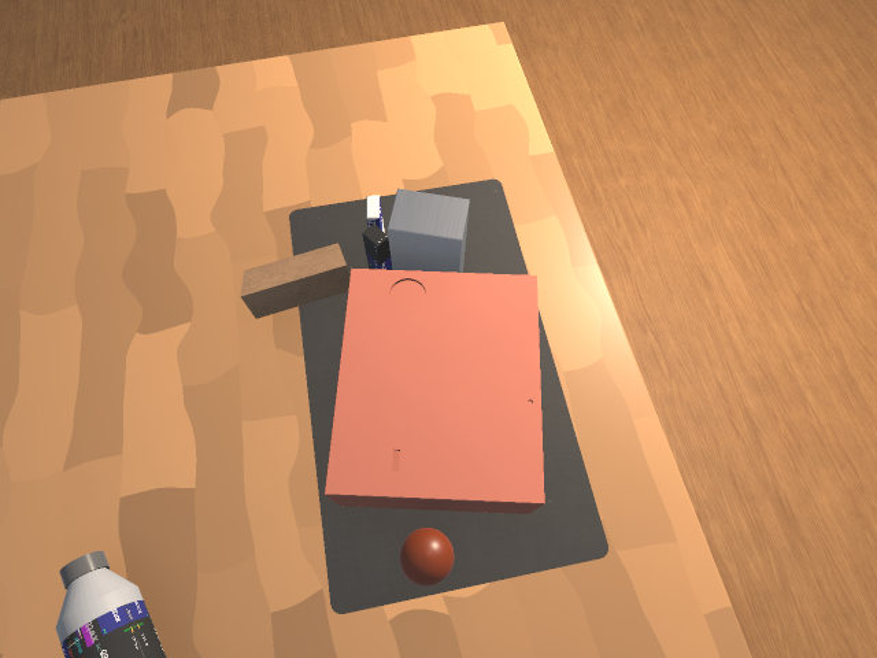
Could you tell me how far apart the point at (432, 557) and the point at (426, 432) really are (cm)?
9.2 centimeters
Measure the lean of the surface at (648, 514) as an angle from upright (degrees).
90°
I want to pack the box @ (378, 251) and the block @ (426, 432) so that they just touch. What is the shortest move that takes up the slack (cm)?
2.4 centimeters
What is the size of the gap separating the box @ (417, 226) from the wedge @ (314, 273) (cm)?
4.3 centimeters
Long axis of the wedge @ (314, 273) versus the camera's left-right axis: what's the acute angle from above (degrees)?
19°
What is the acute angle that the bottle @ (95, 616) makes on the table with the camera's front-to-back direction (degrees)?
34°
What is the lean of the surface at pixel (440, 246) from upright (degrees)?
0°
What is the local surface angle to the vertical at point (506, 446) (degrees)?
90°
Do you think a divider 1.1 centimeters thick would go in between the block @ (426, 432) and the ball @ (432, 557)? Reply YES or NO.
YES
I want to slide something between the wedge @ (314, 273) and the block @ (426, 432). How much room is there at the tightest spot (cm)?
2.0 centimeters
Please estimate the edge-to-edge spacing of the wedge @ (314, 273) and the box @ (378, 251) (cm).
2.1 centimeters
